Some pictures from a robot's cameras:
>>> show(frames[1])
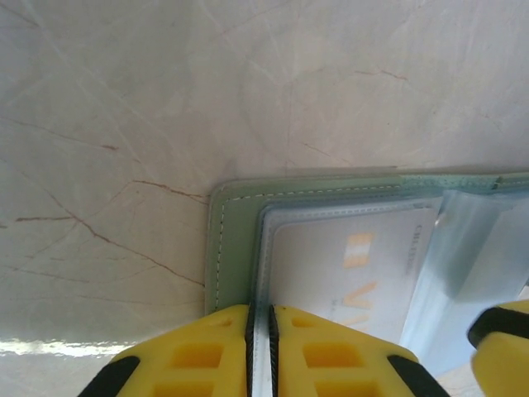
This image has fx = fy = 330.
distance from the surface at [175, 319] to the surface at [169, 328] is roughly 0.3 cm
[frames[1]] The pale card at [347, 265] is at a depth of 9.9 cm.
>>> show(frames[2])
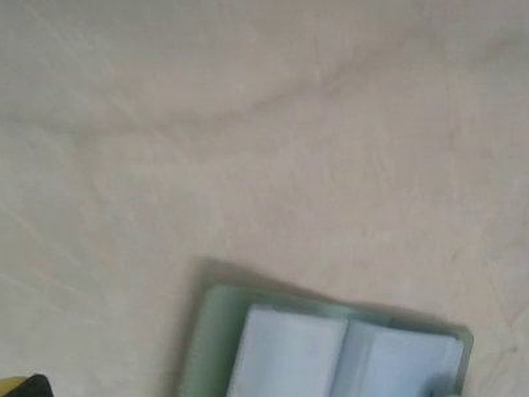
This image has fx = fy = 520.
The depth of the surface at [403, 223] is 25.6 cm.
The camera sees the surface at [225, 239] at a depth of 22.3 cm.
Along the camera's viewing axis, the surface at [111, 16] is 20.1 cm out.
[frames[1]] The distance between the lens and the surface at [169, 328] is 9.1 cm.
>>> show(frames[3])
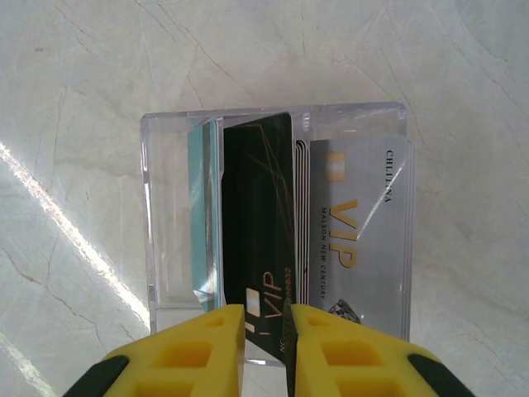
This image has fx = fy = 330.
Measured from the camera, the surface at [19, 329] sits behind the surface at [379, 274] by 7.4 cm.
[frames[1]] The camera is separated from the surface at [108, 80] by 6.0 cm.
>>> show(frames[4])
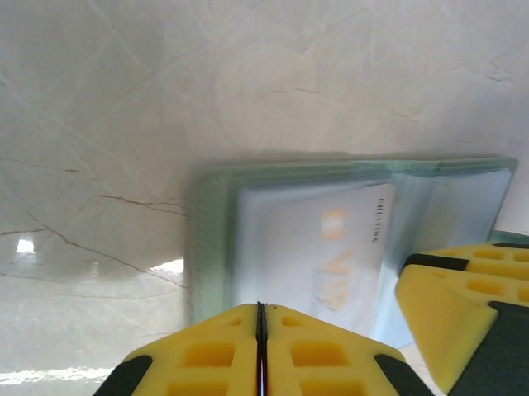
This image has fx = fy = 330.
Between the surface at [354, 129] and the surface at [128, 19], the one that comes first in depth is the surface at [128, 19].
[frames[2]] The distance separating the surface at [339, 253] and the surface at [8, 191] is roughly 14.2 cm.
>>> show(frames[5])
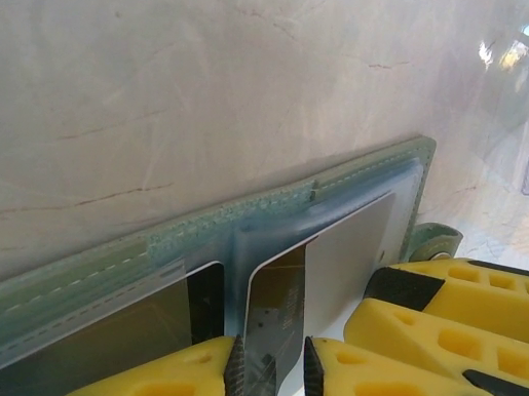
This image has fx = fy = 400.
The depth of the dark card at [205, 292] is 8.5 cm.
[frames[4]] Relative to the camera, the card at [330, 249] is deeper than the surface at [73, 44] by 5.2 cm.
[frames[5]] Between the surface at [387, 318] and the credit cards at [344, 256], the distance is 2.1 cm.
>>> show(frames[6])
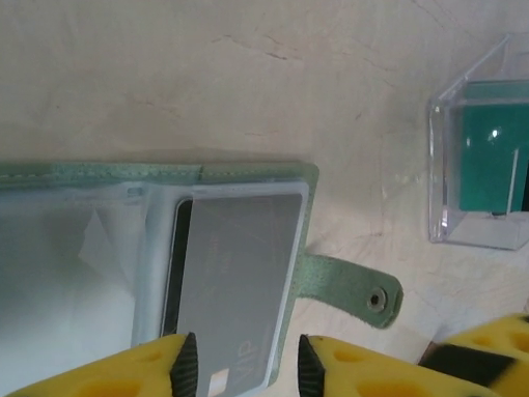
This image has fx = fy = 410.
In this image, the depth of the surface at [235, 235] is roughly 13.6 cm.
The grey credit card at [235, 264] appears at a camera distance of 14.1 cm.
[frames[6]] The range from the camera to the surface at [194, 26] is 11.4 cm.
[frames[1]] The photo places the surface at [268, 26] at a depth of 6.7 cm.
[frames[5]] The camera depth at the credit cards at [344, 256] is 11.7 cm.
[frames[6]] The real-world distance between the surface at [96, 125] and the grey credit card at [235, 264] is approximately 6.5 cm.
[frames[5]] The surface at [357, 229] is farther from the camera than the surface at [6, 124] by 6.4 cm.
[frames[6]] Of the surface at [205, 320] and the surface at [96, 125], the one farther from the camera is the surface at [205, 320].
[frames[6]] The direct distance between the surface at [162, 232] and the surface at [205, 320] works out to 4.0 cm.
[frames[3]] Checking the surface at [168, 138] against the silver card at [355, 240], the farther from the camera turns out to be the surface at [168, 138].
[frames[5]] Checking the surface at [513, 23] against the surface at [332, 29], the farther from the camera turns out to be the surface at [513, 23].
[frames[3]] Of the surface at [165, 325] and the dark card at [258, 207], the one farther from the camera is the surface at [165, 325].
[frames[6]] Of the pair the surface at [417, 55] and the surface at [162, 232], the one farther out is the surface at [417, 55].
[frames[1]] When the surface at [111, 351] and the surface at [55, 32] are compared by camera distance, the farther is the surface at [111, 351].
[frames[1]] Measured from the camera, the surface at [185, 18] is 6.1 cm away.
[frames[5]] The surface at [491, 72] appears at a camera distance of 14.2 cm.
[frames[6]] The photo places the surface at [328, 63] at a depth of 15.7 cm.
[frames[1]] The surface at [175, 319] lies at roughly 9.1 cm from the camera.
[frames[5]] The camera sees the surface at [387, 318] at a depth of 10.7 cm.
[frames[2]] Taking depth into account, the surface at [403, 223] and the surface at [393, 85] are 6.9 cm apart.
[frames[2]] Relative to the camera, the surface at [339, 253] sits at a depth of 24.3 cm.
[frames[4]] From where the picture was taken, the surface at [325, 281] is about 12.9 cm away.
